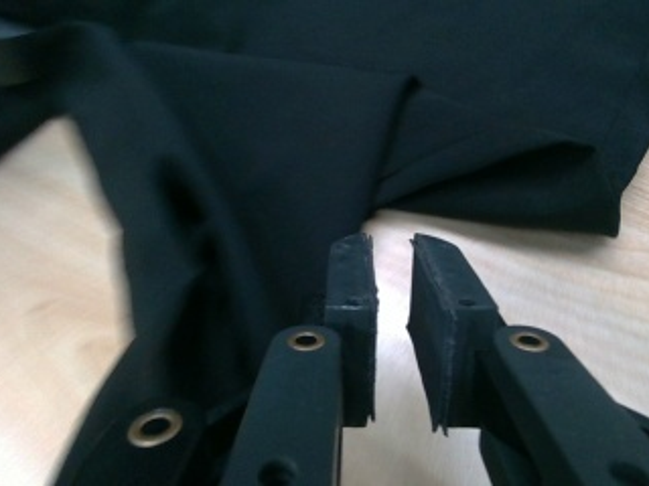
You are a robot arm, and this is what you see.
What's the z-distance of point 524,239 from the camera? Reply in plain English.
The camera sees point 524,239 at a depth of 15.2 centimetres.

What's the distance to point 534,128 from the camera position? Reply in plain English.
Seen from the camera, point 534,128 lies at a depth of 16.9 centimetres.

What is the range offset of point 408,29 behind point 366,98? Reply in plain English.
From the viewpoint, point 408,29 is farther than point 366,98 by approximately 3.6 centimetres.

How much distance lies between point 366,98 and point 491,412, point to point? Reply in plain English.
Between point 366,98 and point 491,412, the distance is 13.3 centimetres.

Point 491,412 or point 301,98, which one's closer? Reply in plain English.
Depth-wise, of point 301,98 and point 491,412, the nearer is point 491,412.

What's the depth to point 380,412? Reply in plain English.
Relative to the camera, point 380,412 sits at a depth of 13.5 centimetres.

